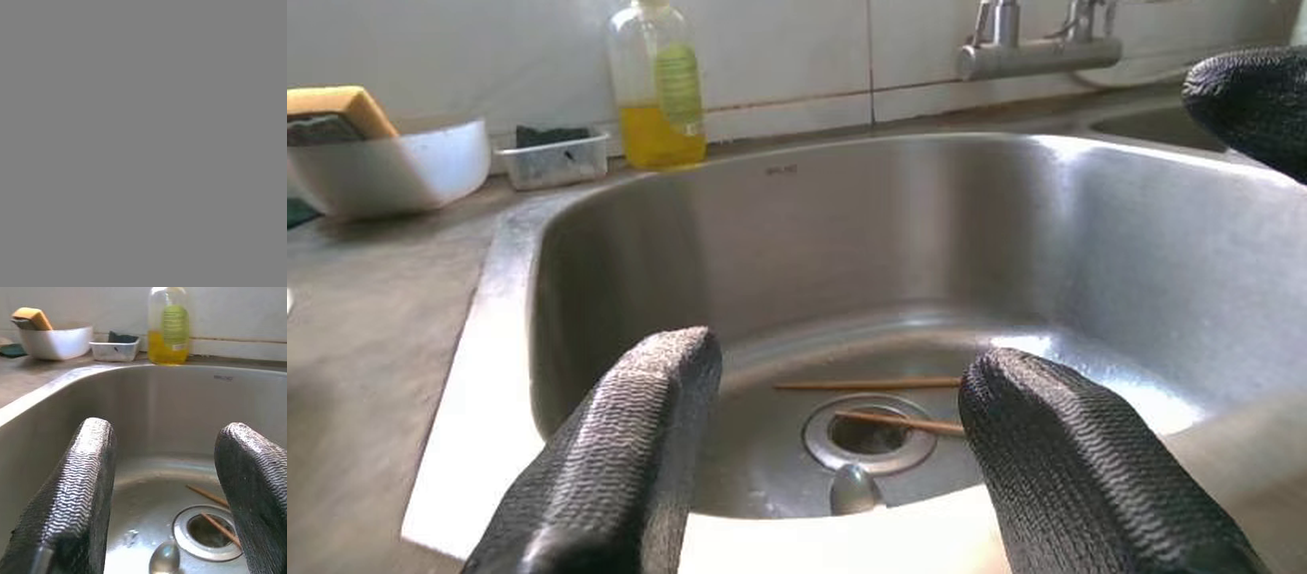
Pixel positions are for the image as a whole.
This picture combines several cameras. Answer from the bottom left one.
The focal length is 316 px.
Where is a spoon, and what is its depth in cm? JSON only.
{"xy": [164, 561], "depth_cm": 37.0}
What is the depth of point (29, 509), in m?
0.063
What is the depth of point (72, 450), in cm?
7.6
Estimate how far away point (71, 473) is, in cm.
6.7
